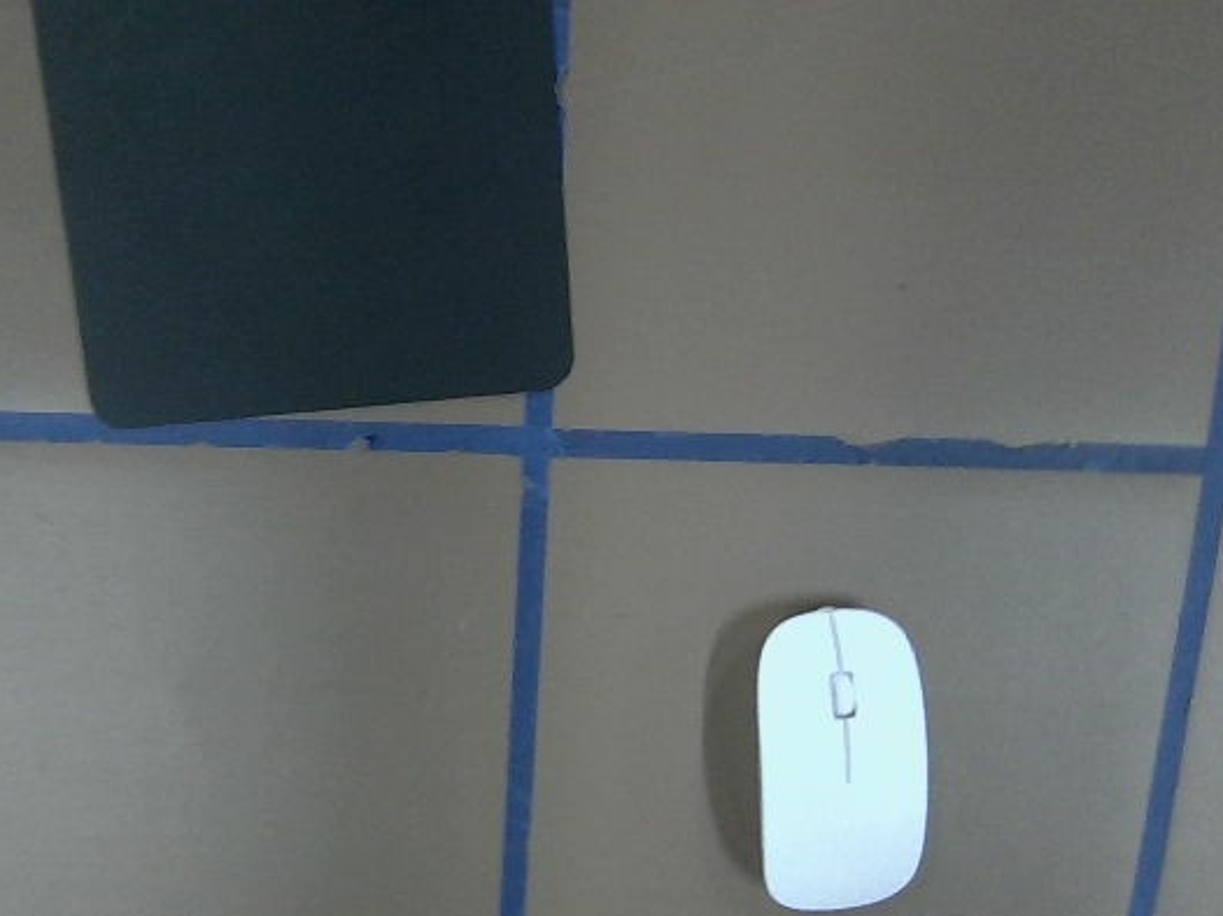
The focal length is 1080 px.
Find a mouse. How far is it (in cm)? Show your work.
Location: (842, 716)
Edge pixels: (842, 609), (842, 907)
Span in pixels = 907 - 609 = 298 px
True span ≈ 10.8 cm
Depth = focal length * true span / span in pixels = 1080 * 10.8 / 298 = 39.1 cm
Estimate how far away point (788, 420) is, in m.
0.370
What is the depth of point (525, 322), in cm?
36.2
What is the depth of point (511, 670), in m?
0.387
